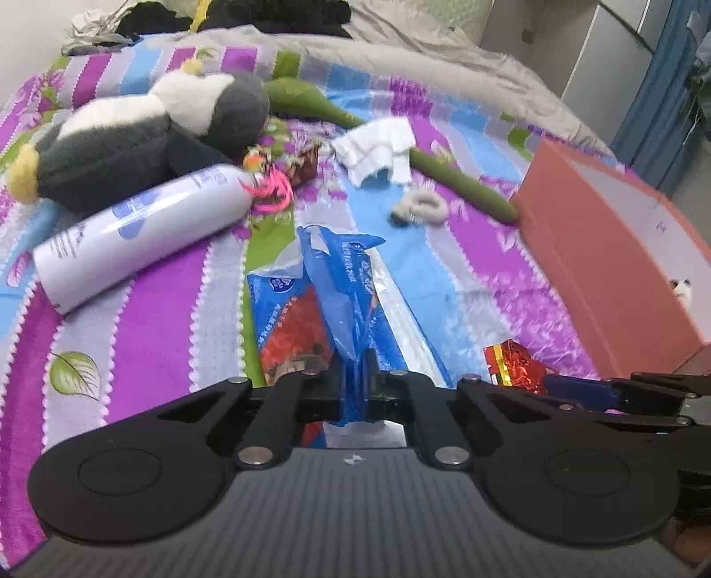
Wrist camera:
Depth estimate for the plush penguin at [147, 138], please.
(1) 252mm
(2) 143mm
(1) 252mm
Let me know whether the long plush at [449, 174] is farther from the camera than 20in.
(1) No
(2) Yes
(1) No
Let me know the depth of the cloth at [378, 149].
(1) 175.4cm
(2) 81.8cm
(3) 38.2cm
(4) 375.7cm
(3) 38.2cm
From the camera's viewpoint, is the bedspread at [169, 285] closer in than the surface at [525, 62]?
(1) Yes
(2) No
(1) Yes
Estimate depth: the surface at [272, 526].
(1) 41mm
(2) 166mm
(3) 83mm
(1) 41mm
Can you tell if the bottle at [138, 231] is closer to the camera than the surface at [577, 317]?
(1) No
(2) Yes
(2) Yes
